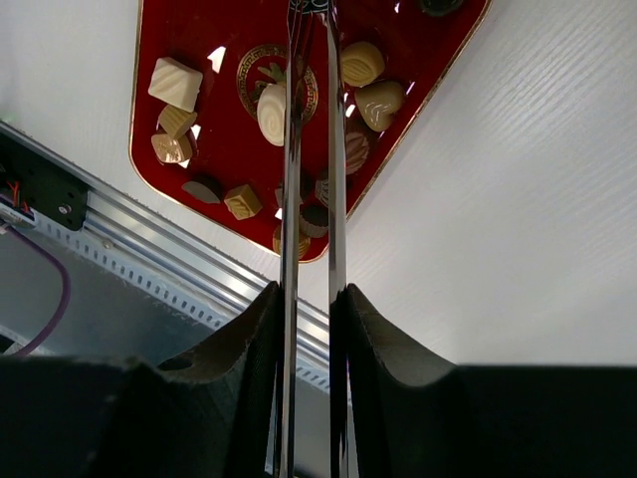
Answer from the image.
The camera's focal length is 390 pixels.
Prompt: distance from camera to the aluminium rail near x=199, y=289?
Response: around 413 mm

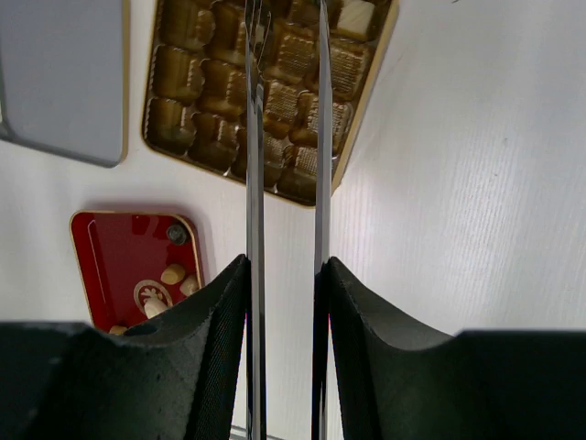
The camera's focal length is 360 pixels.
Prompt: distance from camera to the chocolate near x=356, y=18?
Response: around 276 mm

